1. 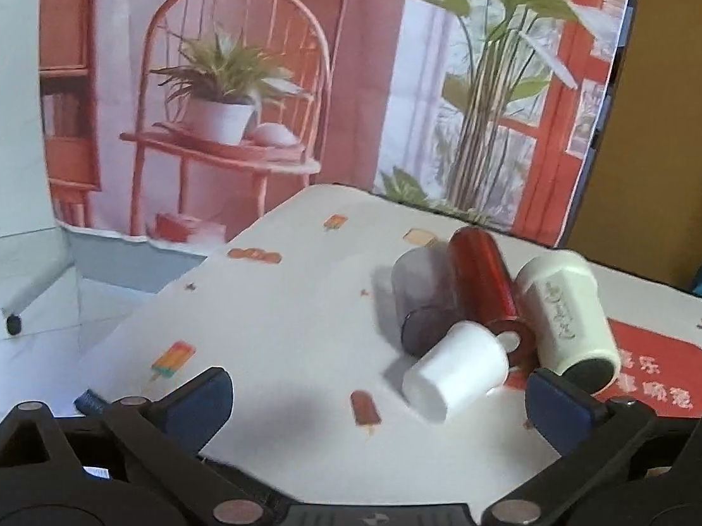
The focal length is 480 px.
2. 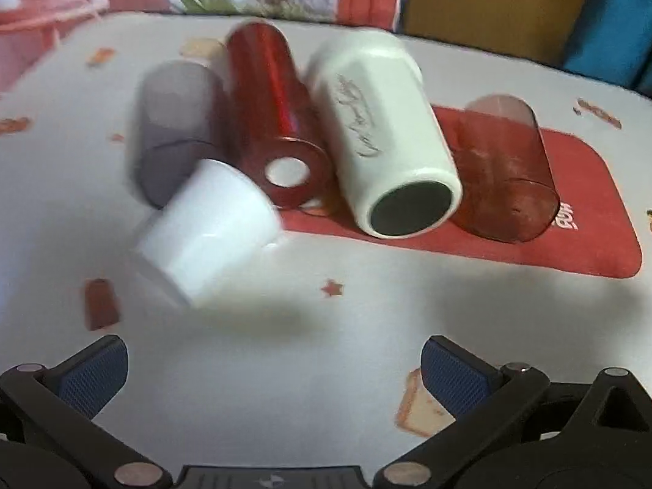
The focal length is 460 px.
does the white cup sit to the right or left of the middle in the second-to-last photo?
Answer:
right
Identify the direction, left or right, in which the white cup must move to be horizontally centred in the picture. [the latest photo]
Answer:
right
